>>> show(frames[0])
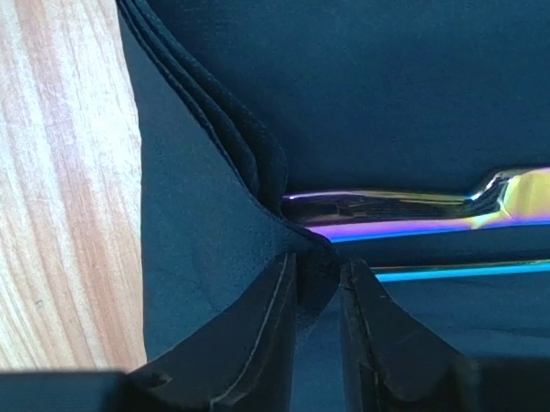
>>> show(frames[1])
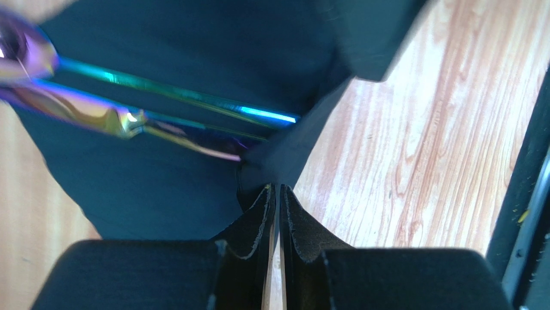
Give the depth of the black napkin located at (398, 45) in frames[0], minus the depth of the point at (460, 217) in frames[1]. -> -0.032 m.
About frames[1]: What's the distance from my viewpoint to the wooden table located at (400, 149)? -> Roughly 0.182 m.
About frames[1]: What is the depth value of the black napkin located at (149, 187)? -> Roughly 0.179 m.
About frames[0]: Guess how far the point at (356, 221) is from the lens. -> Roughly 0.176 m.
